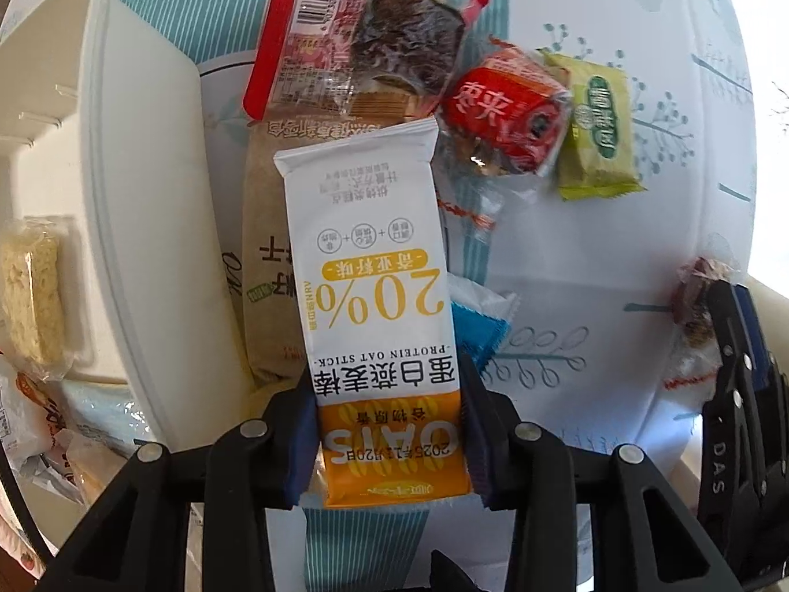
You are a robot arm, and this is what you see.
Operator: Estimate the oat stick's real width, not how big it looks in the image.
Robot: 4.0 cm
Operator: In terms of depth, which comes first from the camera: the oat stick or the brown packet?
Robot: the oat stick
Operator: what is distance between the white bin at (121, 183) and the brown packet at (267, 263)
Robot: 6.9 cm
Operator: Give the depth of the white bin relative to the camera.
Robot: 8.6 cm
